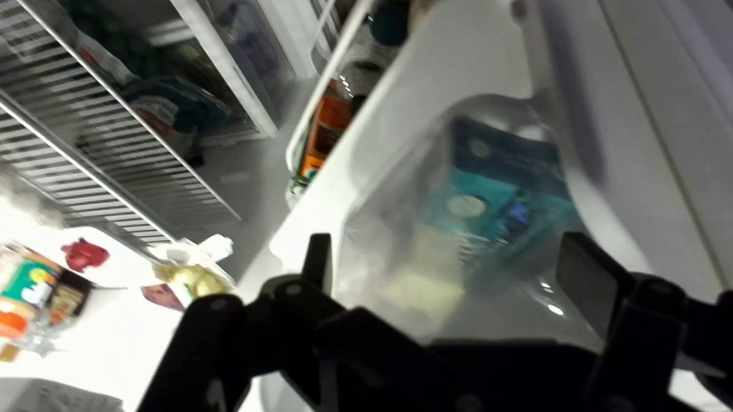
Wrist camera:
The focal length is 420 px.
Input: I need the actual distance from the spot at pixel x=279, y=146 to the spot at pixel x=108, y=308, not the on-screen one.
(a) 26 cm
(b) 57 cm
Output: (b) 57 cm
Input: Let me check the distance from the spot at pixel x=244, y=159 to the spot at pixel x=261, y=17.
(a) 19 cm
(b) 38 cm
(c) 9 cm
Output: (b) 38 cm
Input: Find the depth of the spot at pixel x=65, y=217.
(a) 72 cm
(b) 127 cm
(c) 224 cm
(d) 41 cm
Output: (a) 72 cm
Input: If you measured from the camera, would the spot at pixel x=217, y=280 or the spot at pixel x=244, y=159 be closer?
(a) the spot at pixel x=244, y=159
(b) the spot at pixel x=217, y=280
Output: (b) the spot at pixel x=217, y=280
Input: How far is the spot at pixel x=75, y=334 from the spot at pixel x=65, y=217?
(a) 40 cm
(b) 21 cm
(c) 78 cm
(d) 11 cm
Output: (a) 40 cm
